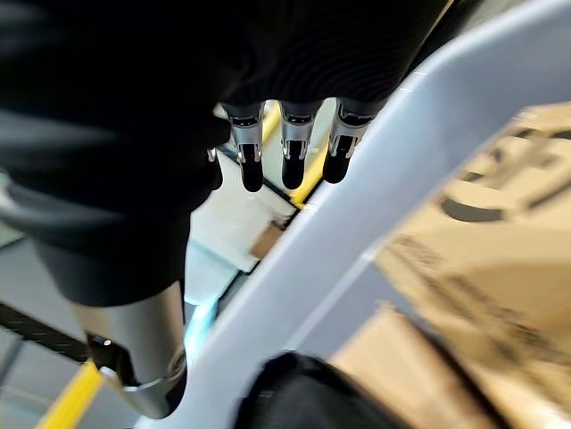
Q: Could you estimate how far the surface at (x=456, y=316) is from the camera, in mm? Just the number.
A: 122
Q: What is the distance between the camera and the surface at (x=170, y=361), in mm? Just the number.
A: 84
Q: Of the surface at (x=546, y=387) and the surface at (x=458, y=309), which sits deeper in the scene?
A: surface at (x=458, y=309)
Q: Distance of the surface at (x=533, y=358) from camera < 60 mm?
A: No
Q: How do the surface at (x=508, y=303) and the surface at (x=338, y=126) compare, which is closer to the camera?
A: surface at (x=508, y=303)
